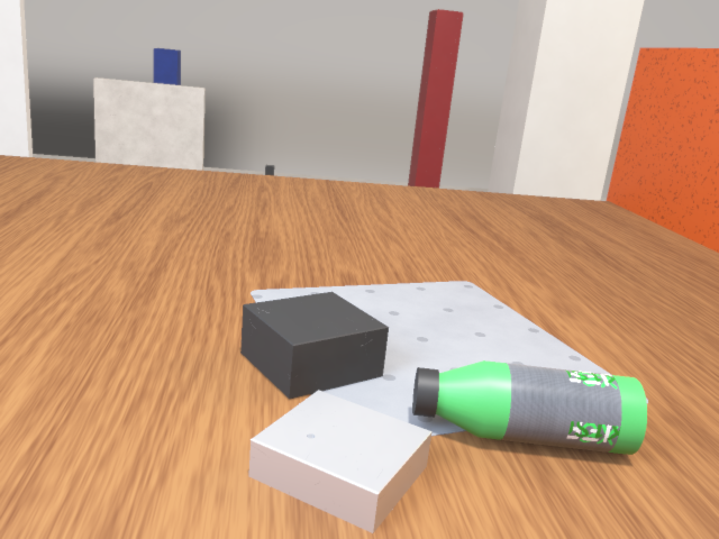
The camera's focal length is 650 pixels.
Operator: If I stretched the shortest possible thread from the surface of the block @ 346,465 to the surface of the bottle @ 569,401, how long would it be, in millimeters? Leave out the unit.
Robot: 22
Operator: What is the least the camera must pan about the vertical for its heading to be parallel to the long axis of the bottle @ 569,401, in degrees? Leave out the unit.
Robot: 89
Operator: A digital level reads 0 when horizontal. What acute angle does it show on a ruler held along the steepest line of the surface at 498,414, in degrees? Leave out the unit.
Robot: 83
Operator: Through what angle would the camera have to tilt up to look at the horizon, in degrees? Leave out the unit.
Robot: 18
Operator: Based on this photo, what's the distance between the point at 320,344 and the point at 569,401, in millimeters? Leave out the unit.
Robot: 160
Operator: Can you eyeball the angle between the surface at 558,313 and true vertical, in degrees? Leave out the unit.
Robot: 90
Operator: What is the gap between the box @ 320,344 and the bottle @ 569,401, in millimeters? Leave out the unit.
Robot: 47
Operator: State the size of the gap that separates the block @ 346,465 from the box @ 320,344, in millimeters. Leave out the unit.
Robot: 31
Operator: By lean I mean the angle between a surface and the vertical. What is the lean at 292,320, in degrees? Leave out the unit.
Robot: 90
